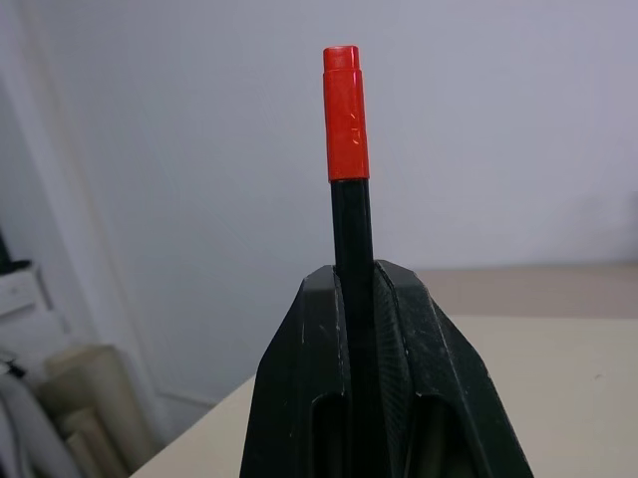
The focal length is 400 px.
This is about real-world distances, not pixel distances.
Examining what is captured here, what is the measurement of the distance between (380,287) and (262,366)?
3.2cm

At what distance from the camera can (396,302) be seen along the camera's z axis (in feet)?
0.247

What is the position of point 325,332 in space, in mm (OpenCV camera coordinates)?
(1, 16, 69)

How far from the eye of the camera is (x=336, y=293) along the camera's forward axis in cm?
8.2

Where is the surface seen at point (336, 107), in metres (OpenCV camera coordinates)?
(0.004, -0.033, 0.098)

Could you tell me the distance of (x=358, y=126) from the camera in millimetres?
97

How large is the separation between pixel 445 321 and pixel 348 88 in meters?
0.060

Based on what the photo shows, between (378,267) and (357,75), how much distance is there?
0.048 m

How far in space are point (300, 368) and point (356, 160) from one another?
53mm

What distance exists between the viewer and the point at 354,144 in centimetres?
9.6

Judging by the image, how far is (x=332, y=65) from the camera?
0.327ft

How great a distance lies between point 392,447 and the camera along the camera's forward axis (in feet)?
0.212

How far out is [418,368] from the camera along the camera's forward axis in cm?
6.0

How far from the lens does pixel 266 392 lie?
0.204 feet

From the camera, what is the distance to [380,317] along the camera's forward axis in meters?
0.079

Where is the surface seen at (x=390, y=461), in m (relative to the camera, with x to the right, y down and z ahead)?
(0.012, 0.038, 0.066)

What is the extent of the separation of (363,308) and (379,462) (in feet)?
0.103
